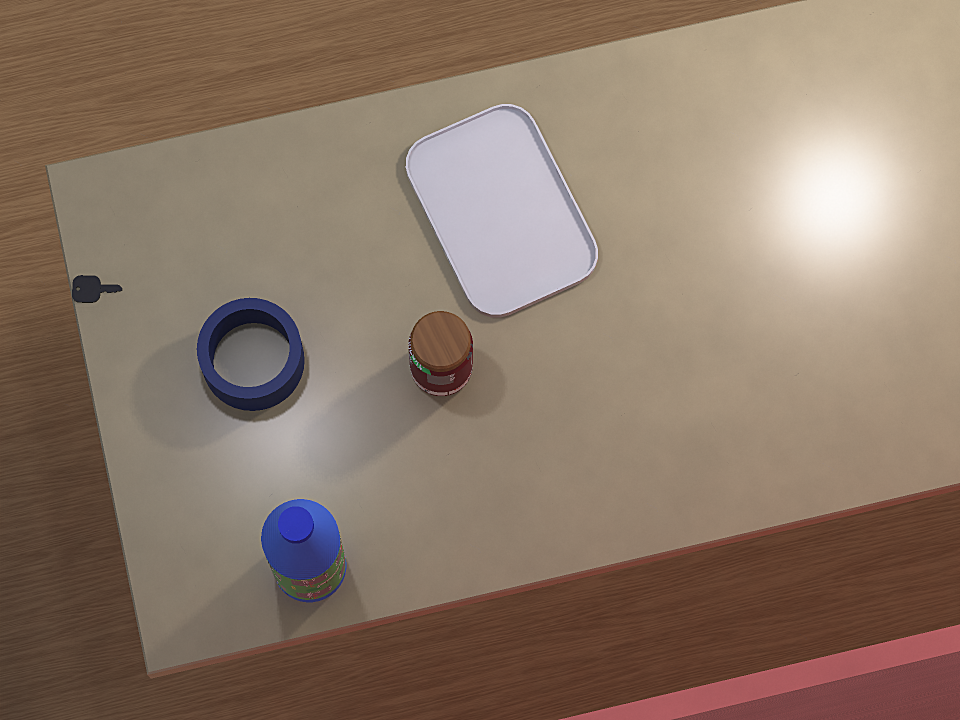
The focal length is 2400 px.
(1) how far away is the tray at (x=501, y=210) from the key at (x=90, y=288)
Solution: 0.40 metres
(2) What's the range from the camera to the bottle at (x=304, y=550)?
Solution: 2.08 metres
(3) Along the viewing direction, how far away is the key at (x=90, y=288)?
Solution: 2.31 metres
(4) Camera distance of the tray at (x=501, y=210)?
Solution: 2.34 metres
